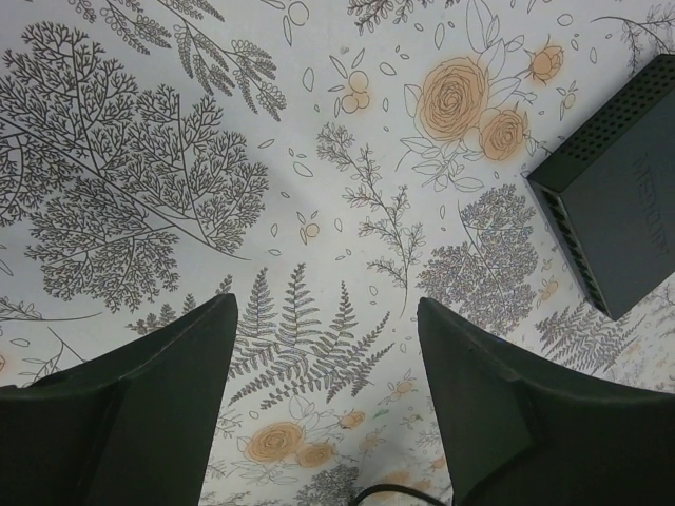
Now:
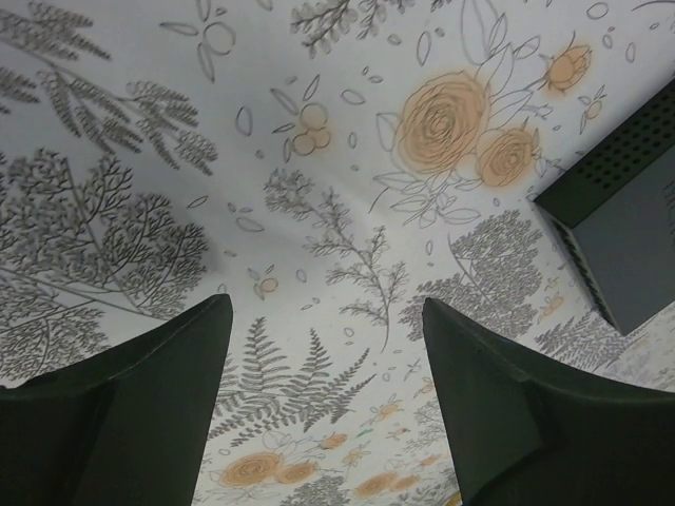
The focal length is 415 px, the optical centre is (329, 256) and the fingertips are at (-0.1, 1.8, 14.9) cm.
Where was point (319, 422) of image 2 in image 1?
[340, 392]
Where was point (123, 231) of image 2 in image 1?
[208, 162]
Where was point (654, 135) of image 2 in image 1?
[618, 120]
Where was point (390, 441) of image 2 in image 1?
[404, 429]
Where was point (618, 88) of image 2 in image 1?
[586, 84]
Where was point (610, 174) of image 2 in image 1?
[586, 150]
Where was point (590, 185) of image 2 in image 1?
[571, 159]
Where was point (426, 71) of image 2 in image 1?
[441, 54]
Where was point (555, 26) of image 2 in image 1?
[534, 29]
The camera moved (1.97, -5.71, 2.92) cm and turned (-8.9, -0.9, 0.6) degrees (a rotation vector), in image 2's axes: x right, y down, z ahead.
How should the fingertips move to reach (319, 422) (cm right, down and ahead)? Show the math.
In image 1: (340, 392)
Lens distortion: small
With the camera's turn undone = (340, 392) rotated by (8.9, 0.9, -0.6) degrees = (347, 323)
Disparity in y = 323 − 422 = -99 px
Pixels from centre = 323 − 256 = 67 px
Depth = (focal length × move down − pixels from centre × move ahead) ÷ disparity = (415 × (-5.71) − 67 × 2.92) ÷ (-99) = (-2369.65 − 195.64) ÷ (-99) = -2565.29 ÷ (-99) = 25.9 cm
Right of the camera = (x − centre x) × depth ÷ focal length = (319 − 329) × 25.9 ÷ 415 = -0.6 cm
Down from the camera = (y − centre y) × depth ÷ focal length = (422 − 256) × 25.9 ÷ 415 = 10.4 cm
Offset = (right, down, depth) − fingertips = (-0.6, 10.4, 25.9) − (-0.1, 1.8, 14.9) = (-0.5, 8.6, 11.0) cm
Between the fingers? no
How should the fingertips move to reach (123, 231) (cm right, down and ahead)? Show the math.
In image 1: (208, 162)
Lens distortion: small
With the camera's turn undone = (208, 162) rotated by (8.9, 0.9, -0.6) degrees = (208, 93)
Disparity in y = 93 − 231 = -138 px
Pixels from centre = 93 − 256 = -163 px
Depth = (focal length × move down − pixels from centre × move ahead) ÷ disparity = (415 × (-5.71) − (-163) × 2.92) ÷ (-138) = (-2369.65 − (-475.96)) ÷ (-138) = -1893.69 ÷ (-138) = 13.7 cm
Right of the camera = (x − centre x) × depth ÷ focal length = (123 − 329) × 13.7 ÷ 415 = -6.8 cm
Down from the camera = (y − centre y) × depth ÷ focal length = (231 − 256) × 13.7 ÷ 415 = -0.8 cm
Offset = (right, down, depth) − fingertips = (-6.8, -0.8, 13.7) − (-0.1, 1.8, 14.9) = (-6.7, -2.6, -1.2) cm
Between the fingers? no
